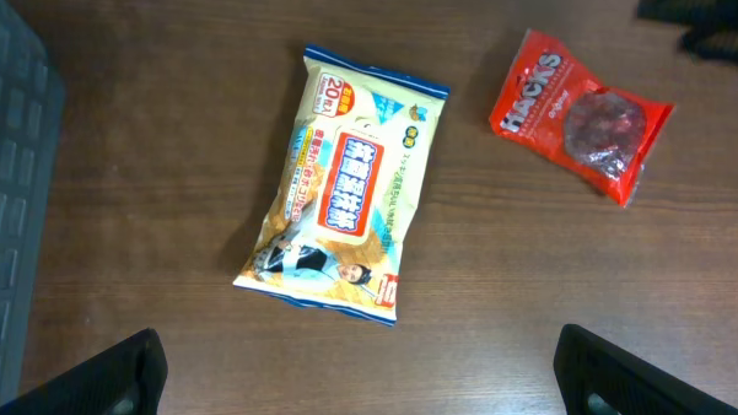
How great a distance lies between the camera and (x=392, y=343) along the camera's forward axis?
1.166 feet

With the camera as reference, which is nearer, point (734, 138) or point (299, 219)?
point (299, 219)

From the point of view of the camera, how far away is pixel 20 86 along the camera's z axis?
27.5cm

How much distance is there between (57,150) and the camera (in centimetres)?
33.8

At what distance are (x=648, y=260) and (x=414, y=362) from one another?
0.863 feet

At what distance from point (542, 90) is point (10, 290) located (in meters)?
0.475

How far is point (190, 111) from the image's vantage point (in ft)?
1.183

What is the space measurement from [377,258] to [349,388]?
11.9 cm

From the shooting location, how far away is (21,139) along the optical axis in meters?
0.282

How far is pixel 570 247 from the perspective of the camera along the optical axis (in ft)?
1.297

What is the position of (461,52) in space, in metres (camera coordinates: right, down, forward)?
(0.094, -0.160, 0.411)

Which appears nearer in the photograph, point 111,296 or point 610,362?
point 610,362

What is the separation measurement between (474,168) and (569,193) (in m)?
0.102

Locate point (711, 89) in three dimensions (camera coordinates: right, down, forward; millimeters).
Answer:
(385, -133, 451)

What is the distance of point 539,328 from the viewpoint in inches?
14.87

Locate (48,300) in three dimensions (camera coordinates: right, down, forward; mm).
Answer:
(-263, 76, 319)

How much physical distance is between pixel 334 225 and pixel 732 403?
43.1 centimetres

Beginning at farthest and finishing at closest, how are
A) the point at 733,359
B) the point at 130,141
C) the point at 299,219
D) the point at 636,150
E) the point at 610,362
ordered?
the point at 733,359 > the point at 636,150 > the point at 130,141 > the point at 299,219 > the point at 610,362

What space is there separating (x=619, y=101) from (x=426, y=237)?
22.5cm

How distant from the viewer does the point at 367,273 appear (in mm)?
325

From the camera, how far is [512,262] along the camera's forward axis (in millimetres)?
384

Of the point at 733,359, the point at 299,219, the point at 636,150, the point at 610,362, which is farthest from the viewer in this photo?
the point at 733,359

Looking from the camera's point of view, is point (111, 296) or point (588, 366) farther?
point (111, 296)
